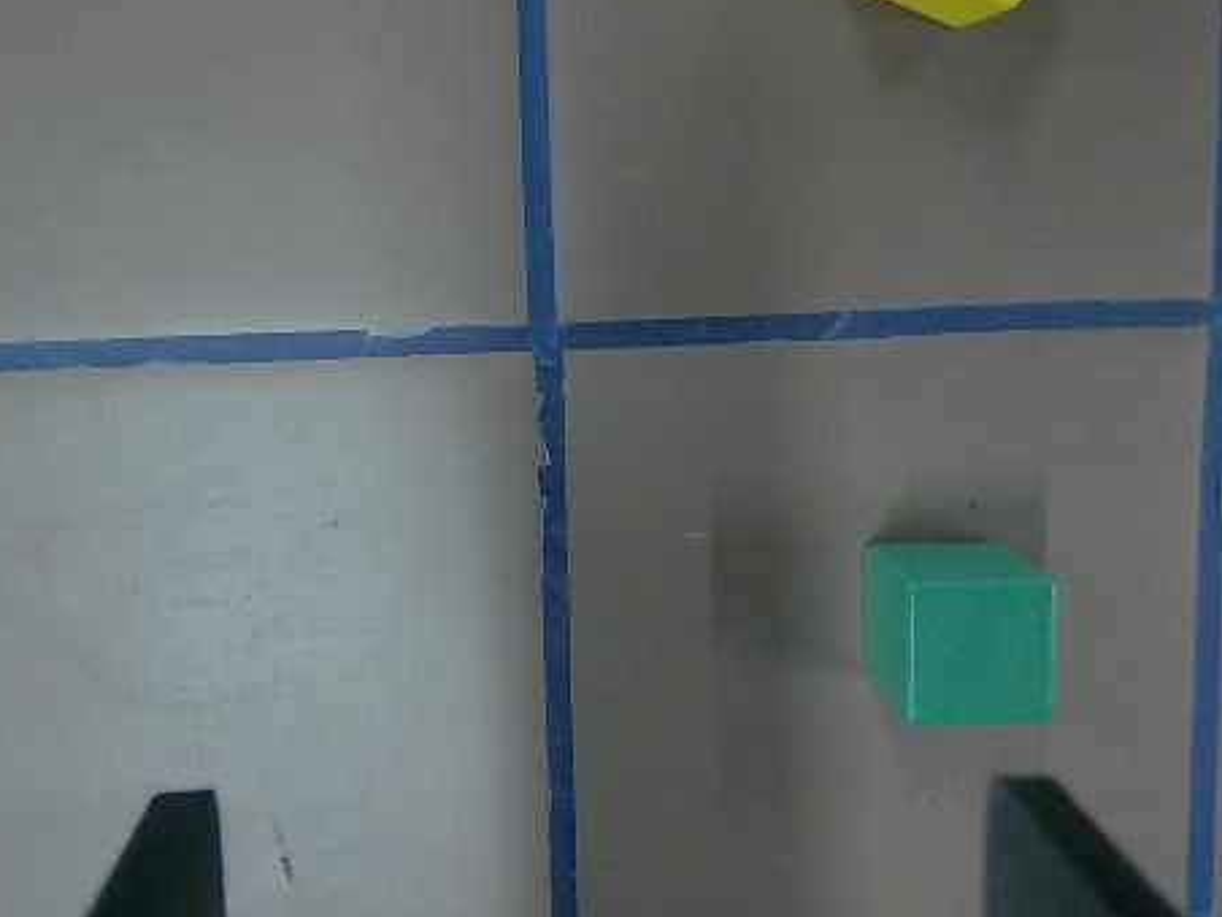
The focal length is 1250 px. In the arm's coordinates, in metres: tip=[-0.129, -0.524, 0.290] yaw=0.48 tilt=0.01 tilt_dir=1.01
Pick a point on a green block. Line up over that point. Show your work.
Green block: pixel (961, 612)
Spot straight below the gripper: (524, 439)
Gap right in the image ≈ 0.142 m
Gap up in the image ≈ -0.050 m
Image right, in the arm's axes = (cos(yaw), sin(yaw)) = (cos(0.48), sin(0.48)) = (0.887, 0.462)
Image up, in the arm's axes = (-sin(yaw), cos(yaw)) = (-0.462, 0.887)
Move = gap right × image right + gap up × image up = 0.142 × (0.887, 0.462) + (-0.050) × (-0.462, 0.887) = (0.149, 0.021) m
Goal = tip + move = (-0.129, -0.524) + (0.149, 0.021) = (0.020, -0.503) m
Distance to move = √(0.149² + 0.021²) = 0.150 m
Already lined up (within 0.02 m)? 0.150 ≥ 0.02, so no
